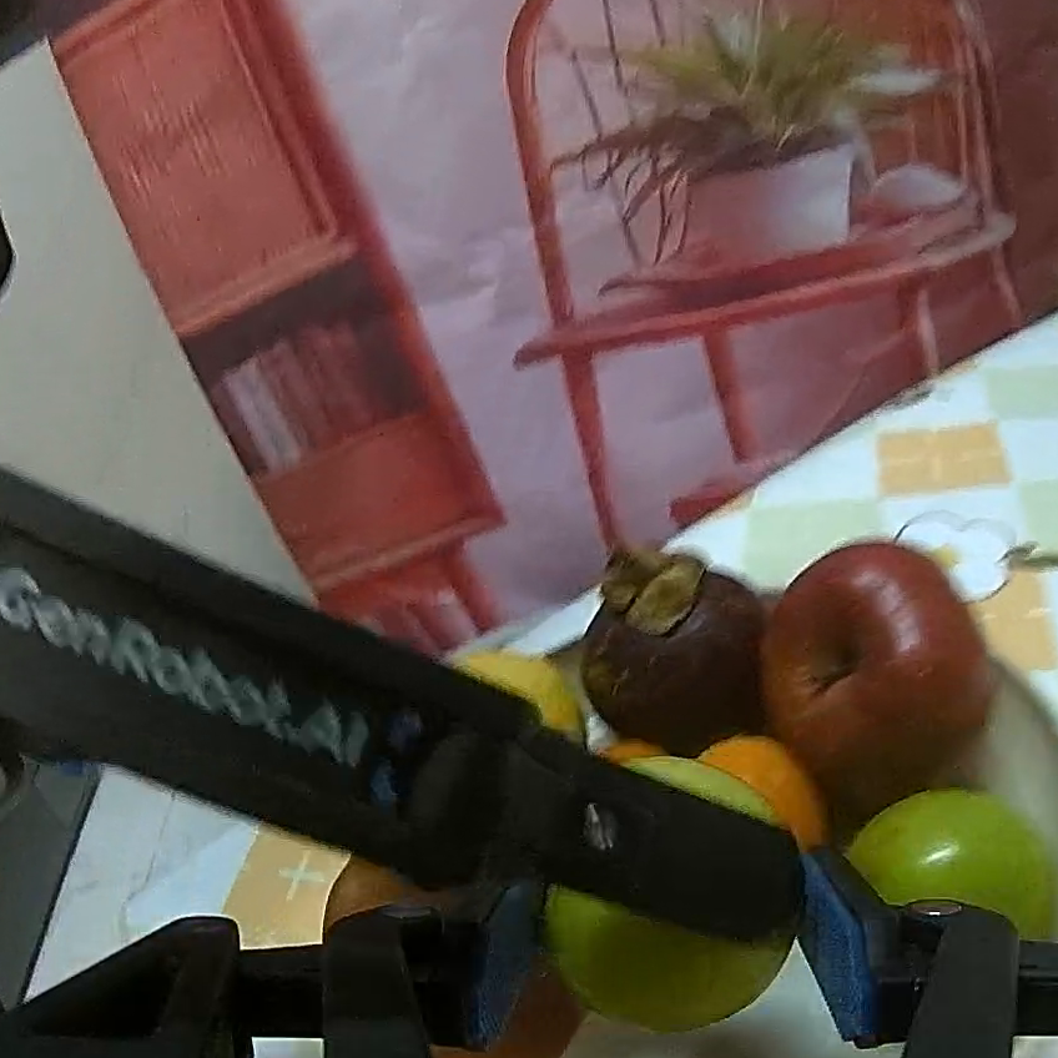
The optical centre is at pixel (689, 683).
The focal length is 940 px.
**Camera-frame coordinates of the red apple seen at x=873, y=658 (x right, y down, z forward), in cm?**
(4.7, 0.3, 20.7)

